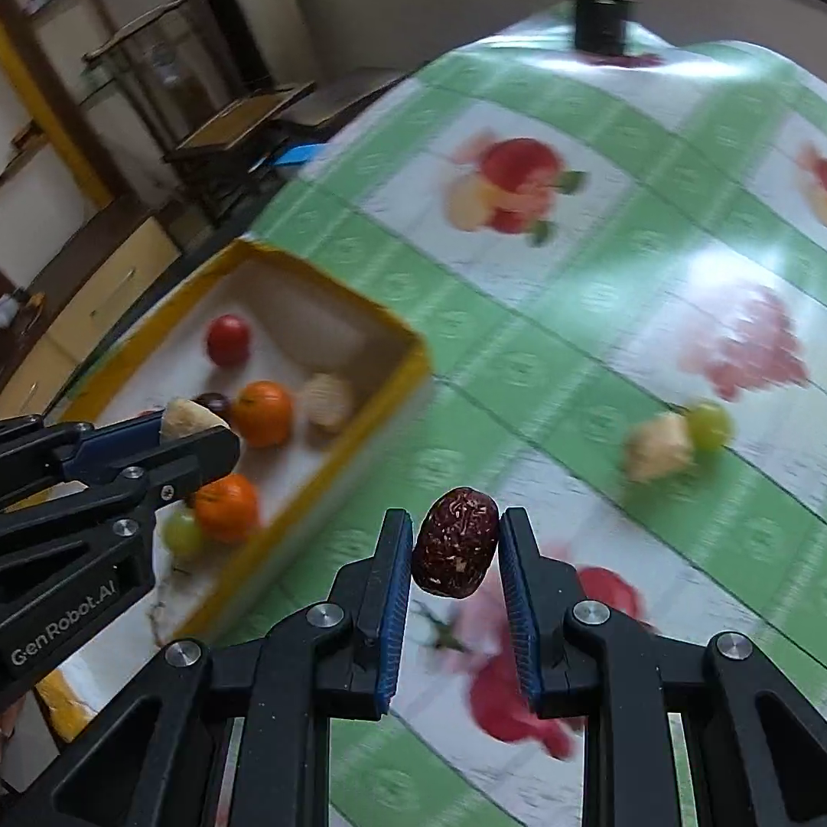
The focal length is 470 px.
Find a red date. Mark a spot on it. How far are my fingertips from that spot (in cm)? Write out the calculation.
Where the fingertips would meet: pixel (449, 534), depth: about 12.9 cm
Red date: pixel (456, 543), depth: about 11.1 cm
Forward = object depth - fingertip depth = 11.1 - 12.9 = -1.8 cm
Right of the fingertips: about 0.1 cm
Down from the fingertips: about -0.3 cm
Straight-line distance = sqrt(forward^2 + right^2 + down^2) = sqrt((-1.8)^2 + 0.1^2 + (-0.3)^2) = 1.8 cm
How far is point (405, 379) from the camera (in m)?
0.213
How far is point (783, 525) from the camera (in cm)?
17.8
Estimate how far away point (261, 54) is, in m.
1.291
